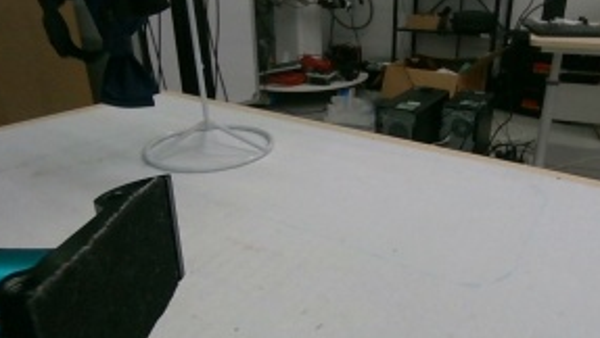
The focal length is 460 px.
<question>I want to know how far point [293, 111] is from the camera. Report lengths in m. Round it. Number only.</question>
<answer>2.9</answer>
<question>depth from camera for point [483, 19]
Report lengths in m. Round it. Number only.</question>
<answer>2.7</answer>
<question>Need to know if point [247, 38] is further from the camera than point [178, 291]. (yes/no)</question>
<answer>Yes.</answer>
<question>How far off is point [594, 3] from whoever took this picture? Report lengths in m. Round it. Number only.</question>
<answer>2.2</answer>
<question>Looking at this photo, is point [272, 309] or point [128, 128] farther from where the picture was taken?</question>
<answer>point [128, 128]</answer>
